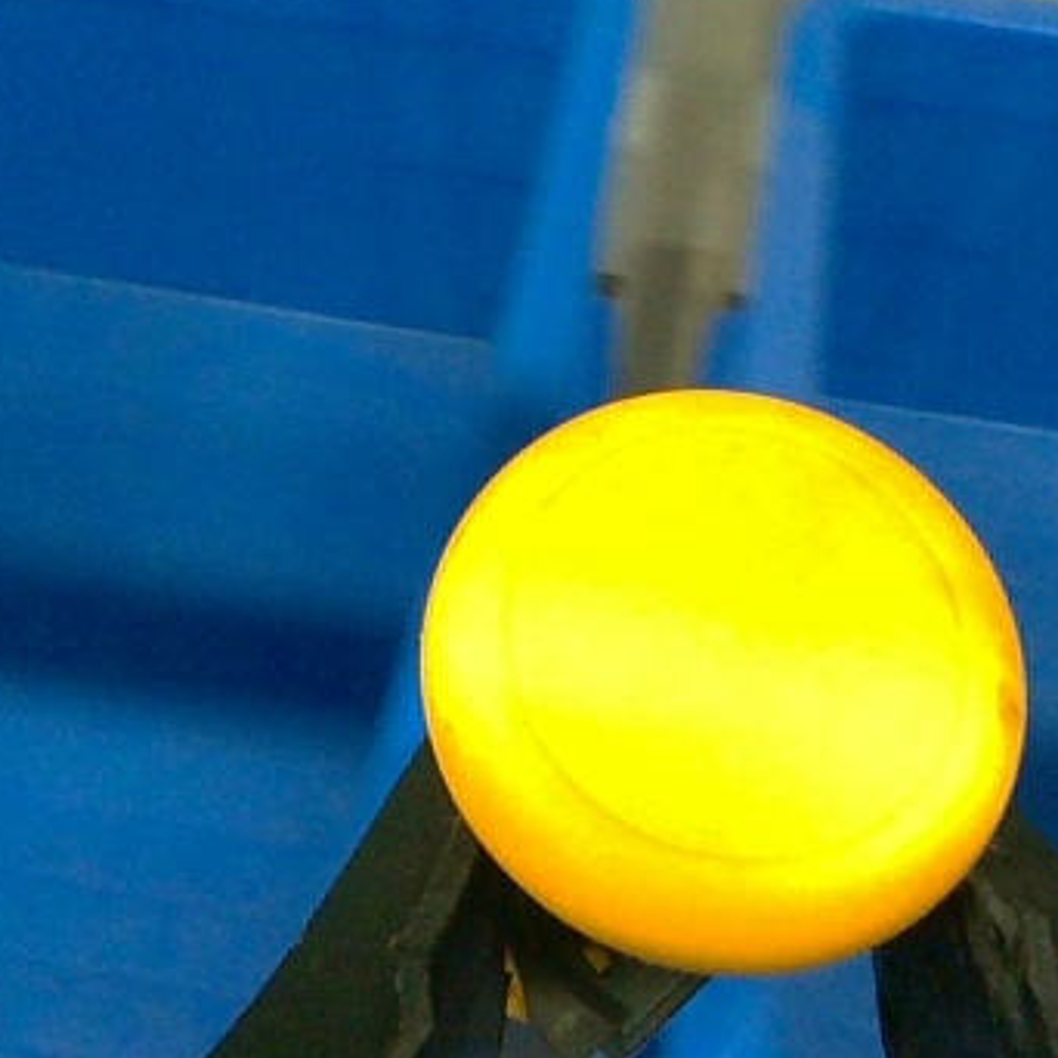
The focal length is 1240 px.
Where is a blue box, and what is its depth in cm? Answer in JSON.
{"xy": [75, 283], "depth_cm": 46.0}
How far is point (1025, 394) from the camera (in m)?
0.42
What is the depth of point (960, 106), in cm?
33.4
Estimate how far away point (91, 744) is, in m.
0.36
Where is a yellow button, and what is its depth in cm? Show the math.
Location: (728, 703)
Endpoints: (425, 680), (1022, 680)
Span in pixels = 1022 - 425 = 597 px
Physical span: about 3.5 cm
Depth = focal length * physical span / span in pixels = 1240 * 3.5 / 597 = 7.3 cm
